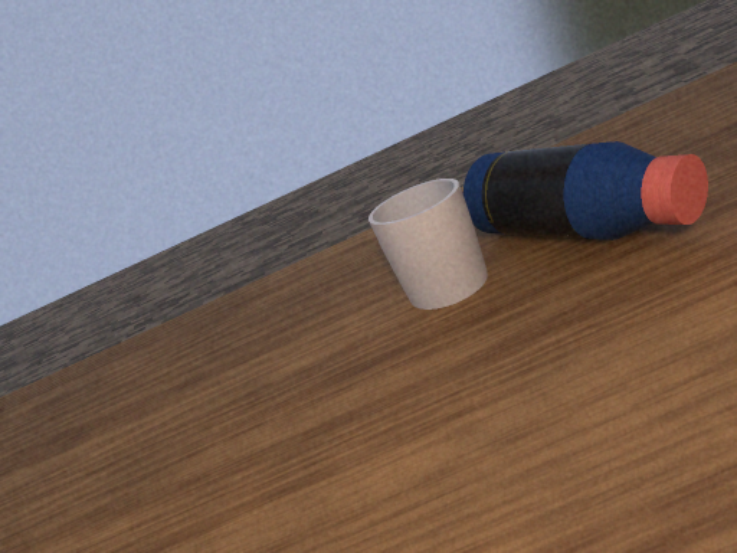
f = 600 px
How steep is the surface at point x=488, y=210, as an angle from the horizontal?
87 degrees
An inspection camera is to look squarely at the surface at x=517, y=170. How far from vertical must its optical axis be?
33 degrees
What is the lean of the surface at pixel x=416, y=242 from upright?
2 degrees
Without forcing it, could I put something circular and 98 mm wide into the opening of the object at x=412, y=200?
nope
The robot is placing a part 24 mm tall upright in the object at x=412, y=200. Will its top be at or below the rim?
yep
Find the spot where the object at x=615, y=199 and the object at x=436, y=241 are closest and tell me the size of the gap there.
15 mm
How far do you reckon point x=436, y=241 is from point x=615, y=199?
82 mm
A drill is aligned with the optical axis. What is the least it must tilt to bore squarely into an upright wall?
22 degrees
